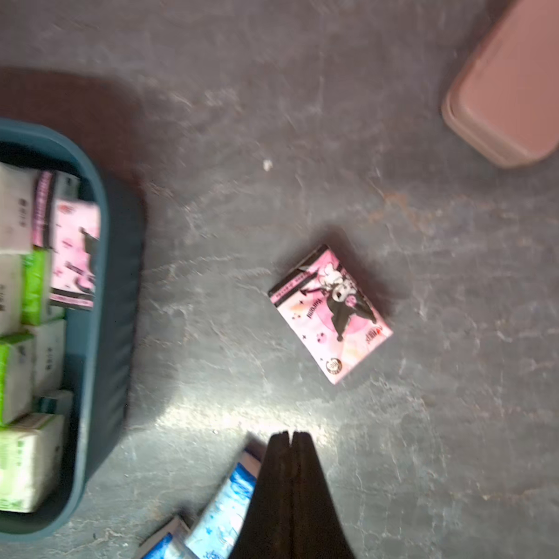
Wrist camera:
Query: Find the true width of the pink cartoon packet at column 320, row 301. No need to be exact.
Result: around 5 centimetres
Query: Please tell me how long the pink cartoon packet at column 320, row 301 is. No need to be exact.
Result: around 7 centimetres
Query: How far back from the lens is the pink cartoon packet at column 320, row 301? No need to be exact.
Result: around 21 centimetres
